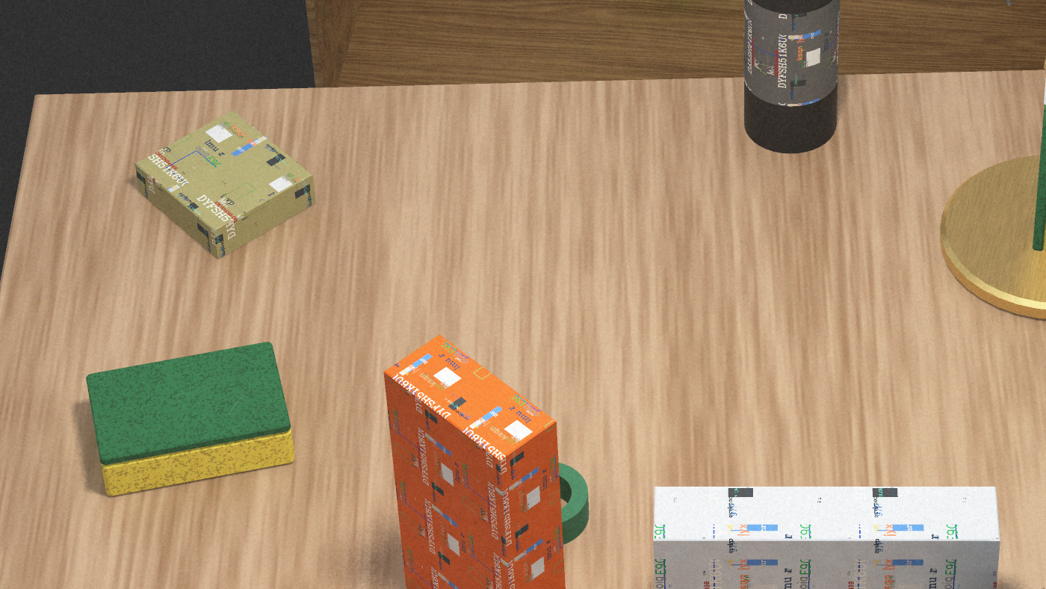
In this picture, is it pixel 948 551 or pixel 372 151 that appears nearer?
pixel 948 551

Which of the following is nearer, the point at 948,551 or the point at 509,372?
the point at 948,551

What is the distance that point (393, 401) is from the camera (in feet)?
5.869

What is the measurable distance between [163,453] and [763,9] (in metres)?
0.468

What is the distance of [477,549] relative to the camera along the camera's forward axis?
180.4 centimetres

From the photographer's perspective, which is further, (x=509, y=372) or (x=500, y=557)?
(x=509, y=372)

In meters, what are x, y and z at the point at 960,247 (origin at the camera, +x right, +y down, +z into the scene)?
(0.269, -0.029, 2.062)

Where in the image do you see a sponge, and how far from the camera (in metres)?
(190,418), 1.958 metres

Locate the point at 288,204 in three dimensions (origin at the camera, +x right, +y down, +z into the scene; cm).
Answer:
(-14.8, -5.7, 212.2)

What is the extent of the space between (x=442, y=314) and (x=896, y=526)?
377 mm

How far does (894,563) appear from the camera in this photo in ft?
5.932

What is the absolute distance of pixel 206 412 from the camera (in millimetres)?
1962

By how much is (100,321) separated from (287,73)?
1.573 meters

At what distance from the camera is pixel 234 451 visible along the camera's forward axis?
1.956m

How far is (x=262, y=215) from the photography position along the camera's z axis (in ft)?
6.924

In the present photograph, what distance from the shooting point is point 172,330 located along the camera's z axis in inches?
81.13

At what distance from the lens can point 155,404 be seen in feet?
6.458

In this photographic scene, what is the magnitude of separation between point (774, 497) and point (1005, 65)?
1402mm
